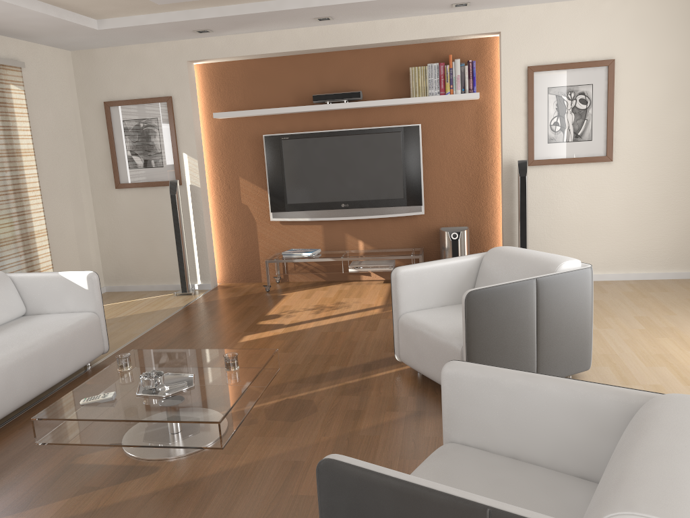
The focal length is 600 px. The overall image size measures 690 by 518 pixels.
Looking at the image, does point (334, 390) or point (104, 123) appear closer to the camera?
point (334, 390)

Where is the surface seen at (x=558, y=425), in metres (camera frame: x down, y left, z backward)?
(0.52, -0.67, -1.86)

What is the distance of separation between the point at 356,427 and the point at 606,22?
4.24 meters

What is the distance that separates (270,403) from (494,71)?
3.90 meters

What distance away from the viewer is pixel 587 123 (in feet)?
17.6

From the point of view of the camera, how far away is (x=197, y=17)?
4.98m

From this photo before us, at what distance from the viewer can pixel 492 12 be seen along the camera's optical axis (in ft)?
17.5

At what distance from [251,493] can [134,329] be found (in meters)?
2.88

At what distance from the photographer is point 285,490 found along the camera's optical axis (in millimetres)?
2528

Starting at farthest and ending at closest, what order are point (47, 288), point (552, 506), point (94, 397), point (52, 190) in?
1. point (52, 190)
2. point (47, 288)
3. point (94, 397)
4. point (552, 506)

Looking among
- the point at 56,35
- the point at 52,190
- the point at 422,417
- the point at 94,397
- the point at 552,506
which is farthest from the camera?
the point at 52,190

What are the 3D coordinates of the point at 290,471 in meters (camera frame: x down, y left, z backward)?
(0.95, 0.25, -2.68)

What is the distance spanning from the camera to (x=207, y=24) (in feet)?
17.1

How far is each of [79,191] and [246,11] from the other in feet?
8.64

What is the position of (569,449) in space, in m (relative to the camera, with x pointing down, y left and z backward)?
(0.59, -0.70, -1.86)

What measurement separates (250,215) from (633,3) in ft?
13.4

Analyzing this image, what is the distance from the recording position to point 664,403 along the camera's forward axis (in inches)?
61.8

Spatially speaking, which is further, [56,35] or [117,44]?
[117,44]

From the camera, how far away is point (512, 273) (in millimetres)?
3570

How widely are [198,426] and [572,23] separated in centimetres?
462

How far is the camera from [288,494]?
98.5 inches

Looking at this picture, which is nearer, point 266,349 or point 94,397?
point 94,397

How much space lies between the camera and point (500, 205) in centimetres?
589
